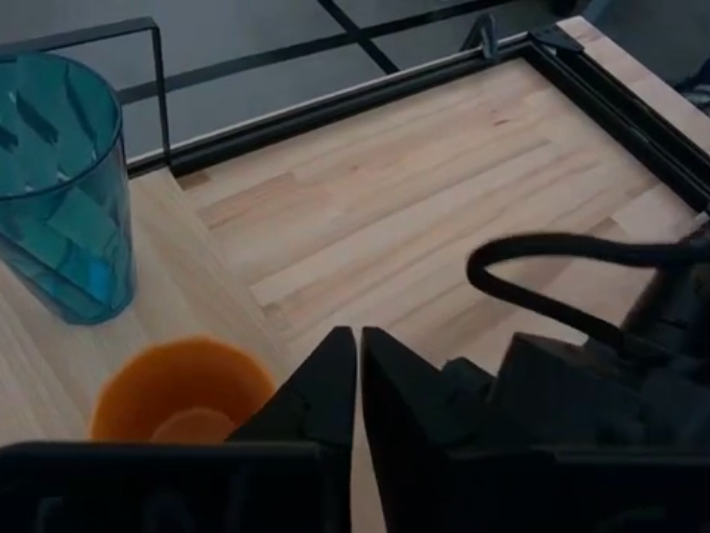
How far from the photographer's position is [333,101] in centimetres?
53.9

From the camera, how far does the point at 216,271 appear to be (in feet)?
1.186

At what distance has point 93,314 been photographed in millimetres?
303

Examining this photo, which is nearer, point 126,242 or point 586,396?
point 586,396

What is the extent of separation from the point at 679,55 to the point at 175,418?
3171 millimetres

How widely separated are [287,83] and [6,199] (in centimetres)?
197.8

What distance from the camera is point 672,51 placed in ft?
8.656

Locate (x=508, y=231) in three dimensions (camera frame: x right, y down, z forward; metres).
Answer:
(0.160, -0.037, 0.522)

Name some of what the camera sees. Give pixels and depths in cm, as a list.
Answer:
- orange mug (181, 388): 27.3 cm
- shelf (0, 356): 29.1 cm

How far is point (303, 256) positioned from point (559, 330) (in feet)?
0.833

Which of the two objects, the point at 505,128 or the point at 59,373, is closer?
the point at 59,373

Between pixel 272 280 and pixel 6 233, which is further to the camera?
pixel 272 280

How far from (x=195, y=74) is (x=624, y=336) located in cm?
201.8

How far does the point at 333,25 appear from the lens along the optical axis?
231.4 centimetres

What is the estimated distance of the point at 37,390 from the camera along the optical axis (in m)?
0.287

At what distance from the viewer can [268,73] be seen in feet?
6.612

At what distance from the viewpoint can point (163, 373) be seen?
247 mm

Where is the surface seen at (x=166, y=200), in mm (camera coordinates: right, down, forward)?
(-155, -54, 381)
